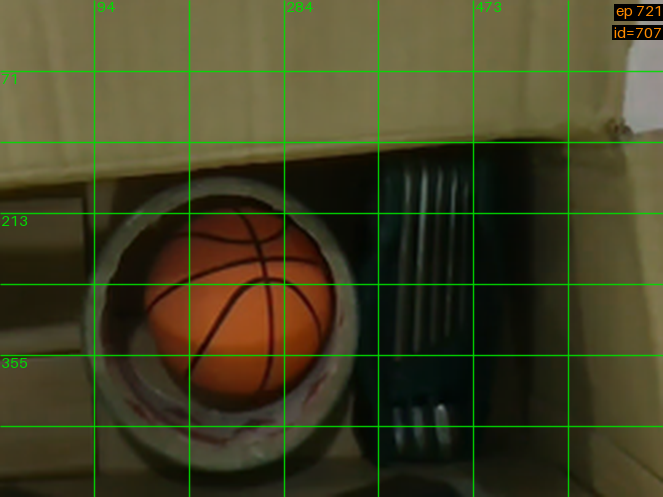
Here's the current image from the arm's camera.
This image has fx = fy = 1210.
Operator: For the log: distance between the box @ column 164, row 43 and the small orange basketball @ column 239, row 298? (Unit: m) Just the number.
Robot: 0.12
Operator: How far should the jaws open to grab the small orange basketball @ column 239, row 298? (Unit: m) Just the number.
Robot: 0.06
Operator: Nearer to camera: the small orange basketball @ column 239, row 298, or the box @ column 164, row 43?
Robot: box
